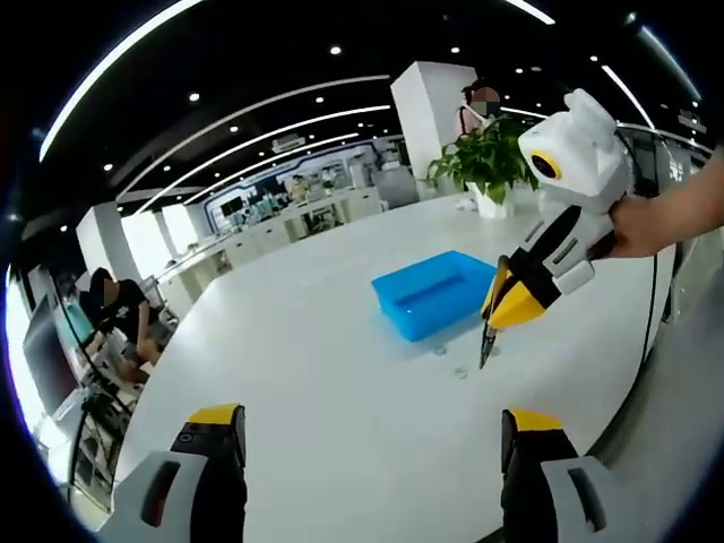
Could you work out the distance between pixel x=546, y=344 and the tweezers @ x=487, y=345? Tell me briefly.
Straight line: 119 mm.
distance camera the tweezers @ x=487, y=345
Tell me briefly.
Its depth is about 201 mm.
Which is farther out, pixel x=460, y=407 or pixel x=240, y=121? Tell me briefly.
My answer is pixel x=240, y=121.
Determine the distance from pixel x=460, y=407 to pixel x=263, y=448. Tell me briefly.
Around 227 mm, point to point.
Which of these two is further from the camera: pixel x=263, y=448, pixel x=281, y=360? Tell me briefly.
The farther one is pixel x=281, y=360.
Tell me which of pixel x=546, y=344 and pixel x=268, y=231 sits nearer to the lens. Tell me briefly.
Going with pixel x=546, y=344.
